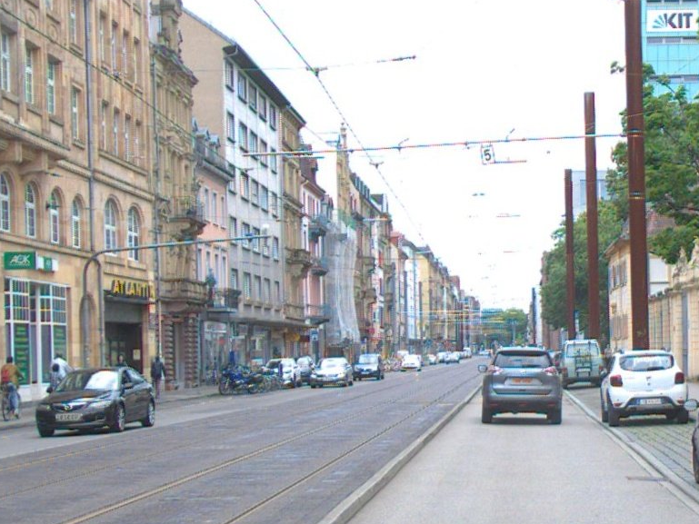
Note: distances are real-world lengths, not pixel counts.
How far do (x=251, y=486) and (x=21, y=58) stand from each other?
1372 inches

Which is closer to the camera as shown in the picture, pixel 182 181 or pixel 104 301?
pixel 104 301

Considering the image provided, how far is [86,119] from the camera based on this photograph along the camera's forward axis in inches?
2345

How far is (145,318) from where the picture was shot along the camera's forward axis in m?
67.3

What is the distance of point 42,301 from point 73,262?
1925mm

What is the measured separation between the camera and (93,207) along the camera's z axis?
59536mm

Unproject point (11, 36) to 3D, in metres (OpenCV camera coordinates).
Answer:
(-10.58, -6.75, 48.78)

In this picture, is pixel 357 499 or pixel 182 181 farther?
pixel 182 181

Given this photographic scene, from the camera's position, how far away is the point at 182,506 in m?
14.5

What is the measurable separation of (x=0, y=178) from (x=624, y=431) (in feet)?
91.2

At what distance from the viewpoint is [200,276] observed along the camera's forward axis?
79.0m

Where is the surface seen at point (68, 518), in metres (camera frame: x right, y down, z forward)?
(-2.54, 2.24, 13.75)

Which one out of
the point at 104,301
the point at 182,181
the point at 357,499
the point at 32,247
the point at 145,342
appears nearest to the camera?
the point at 357,499

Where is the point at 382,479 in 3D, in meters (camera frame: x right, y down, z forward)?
(0.37, 2.37, 16.75)

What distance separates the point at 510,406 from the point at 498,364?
92cm

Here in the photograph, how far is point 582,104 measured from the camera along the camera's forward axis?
6755 centimetres

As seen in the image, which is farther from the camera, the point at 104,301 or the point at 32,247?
the point at 104,301

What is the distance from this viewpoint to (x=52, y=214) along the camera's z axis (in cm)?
5551

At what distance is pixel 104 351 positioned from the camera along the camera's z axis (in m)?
59.7

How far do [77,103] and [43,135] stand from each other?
26.5 feet

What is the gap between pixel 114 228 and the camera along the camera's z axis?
6333 cm

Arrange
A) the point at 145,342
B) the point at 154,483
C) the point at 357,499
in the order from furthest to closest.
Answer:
1. the point at 145,342
2. the point at 154,483
3. the point at 357,499

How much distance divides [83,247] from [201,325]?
20.6m
